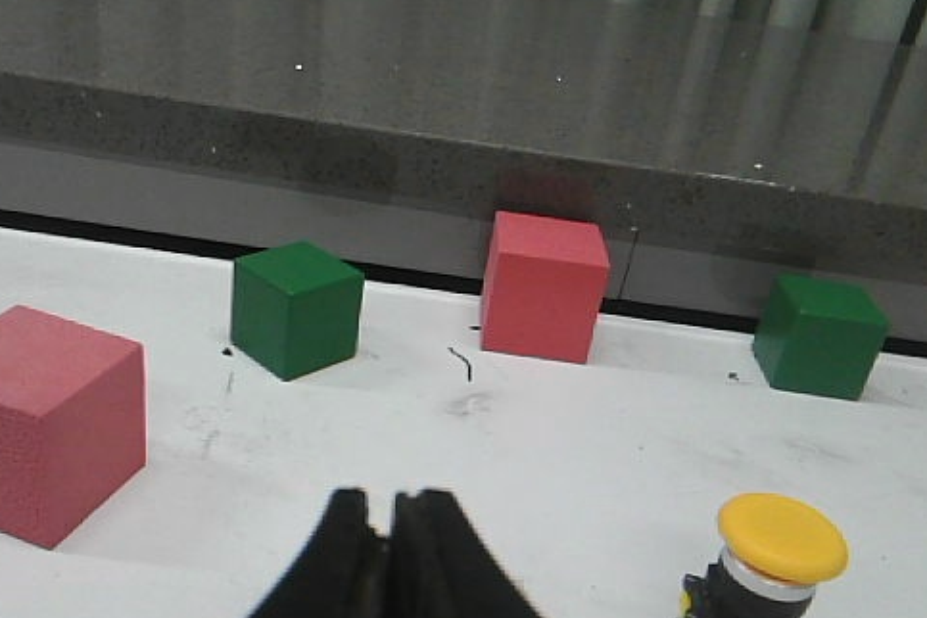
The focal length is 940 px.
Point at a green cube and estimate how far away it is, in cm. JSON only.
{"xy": [296, 309], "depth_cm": 44.5}
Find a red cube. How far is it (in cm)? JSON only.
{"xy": [546, 285], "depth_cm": 49.2}
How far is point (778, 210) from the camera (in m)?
0.536
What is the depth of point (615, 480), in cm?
42.3
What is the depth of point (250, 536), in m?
0.361
